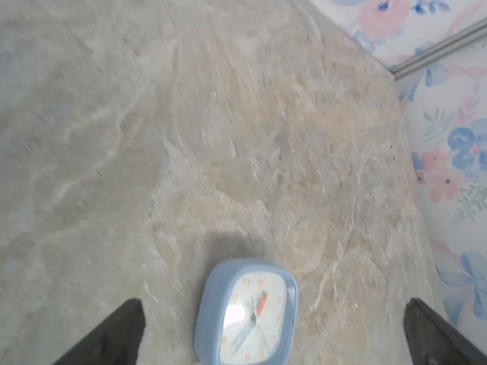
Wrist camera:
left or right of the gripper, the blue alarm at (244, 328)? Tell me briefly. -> Confirmed: left.
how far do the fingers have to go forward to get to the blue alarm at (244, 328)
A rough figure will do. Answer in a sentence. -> The blue alarm at (244, 328) is 9 cm ahead.
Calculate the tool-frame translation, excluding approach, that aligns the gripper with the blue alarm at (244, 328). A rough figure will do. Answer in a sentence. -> You'd move 3 cm to the left and 15 cm down.
